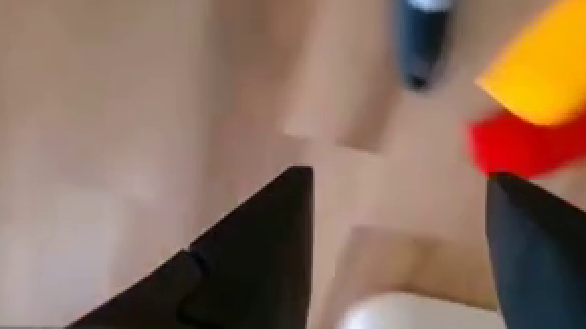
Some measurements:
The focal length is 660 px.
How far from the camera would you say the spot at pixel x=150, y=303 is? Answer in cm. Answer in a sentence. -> The depth is 6.7 centimetres.
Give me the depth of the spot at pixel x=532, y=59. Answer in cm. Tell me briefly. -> About 25.0 centimetres.
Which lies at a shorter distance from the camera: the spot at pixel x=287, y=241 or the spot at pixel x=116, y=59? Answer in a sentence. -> That's the spot at pixel x=287, y=241.
